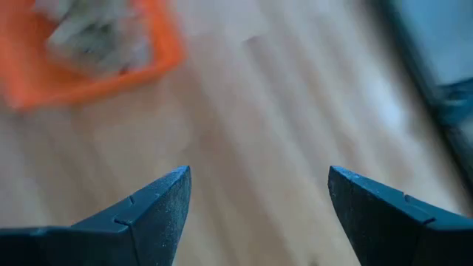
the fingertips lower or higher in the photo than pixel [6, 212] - higher
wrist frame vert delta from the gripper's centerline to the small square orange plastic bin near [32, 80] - up by 3 cm
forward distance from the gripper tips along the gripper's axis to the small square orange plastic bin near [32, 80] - 8 cm
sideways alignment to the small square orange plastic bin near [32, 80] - left by 16 cm
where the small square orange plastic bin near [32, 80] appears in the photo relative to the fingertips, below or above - above
